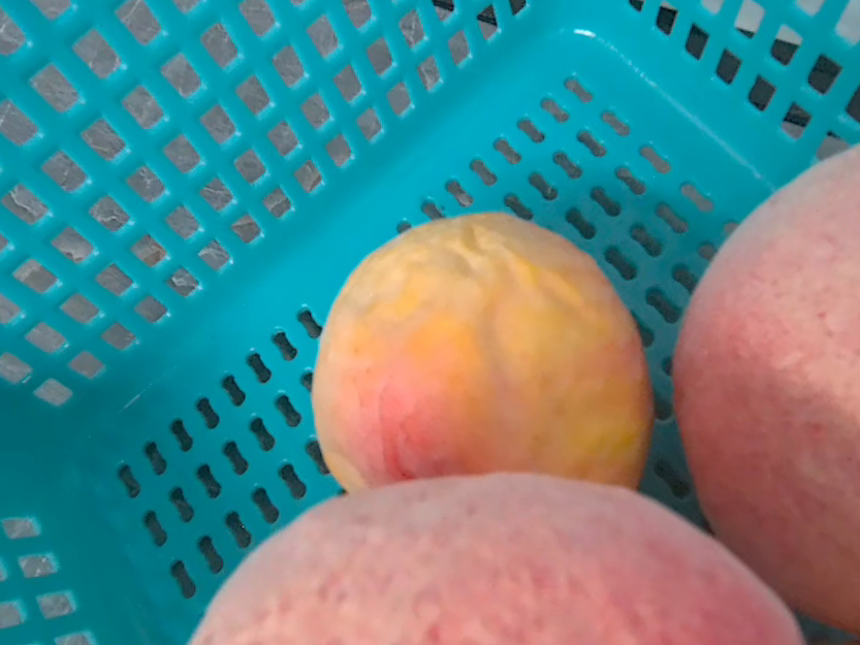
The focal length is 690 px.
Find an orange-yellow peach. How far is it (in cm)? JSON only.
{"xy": [481, 368], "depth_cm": 12.4}
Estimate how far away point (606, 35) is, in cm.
20.7
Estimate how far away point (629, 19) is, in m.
0.198
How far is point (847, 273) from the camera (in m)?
0.106
